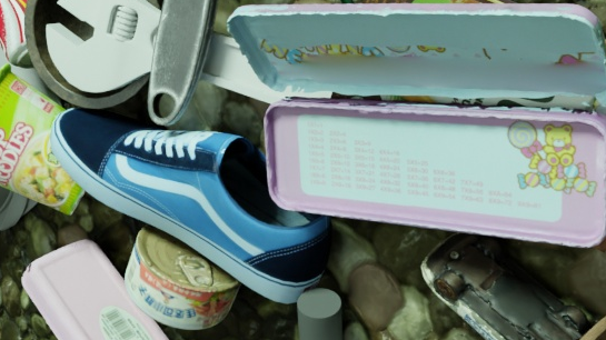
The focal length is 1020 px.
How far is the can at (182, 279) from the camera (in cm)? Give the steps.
Edges: (128, 258), (226, 317)
Real size: about 8.6 cm
Size in the image = sqrt((226 - 128)^2 + (317 - 258)^2) = 114 px
Distance from the camera = focal length * real size / size in the image = 1020 * 8.6 / 114 = 76.9 cm
